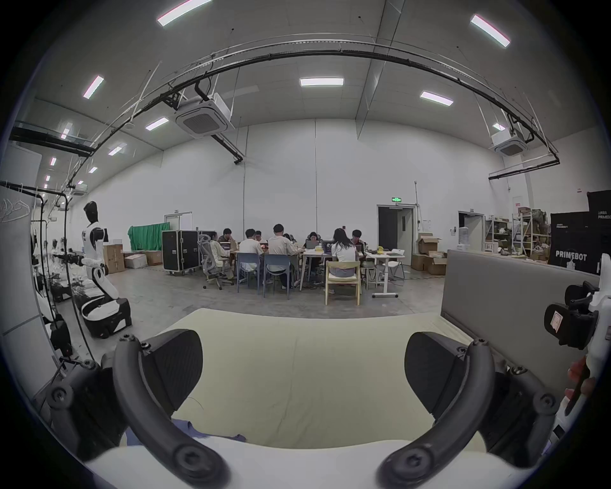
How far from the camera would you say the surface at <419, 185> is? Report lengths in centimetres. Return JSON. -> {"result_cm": 562.1}
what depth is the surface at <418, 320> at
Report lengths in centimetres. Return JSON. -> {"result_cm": 108.5}
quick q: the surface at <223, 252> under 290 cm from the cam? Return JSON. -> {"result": false}
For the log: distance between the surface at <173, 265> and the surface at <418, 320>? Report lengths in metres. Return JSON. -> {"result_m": 5.561}
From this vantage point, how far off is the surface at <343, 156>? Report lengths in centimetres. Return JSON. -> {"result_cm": 577.9}
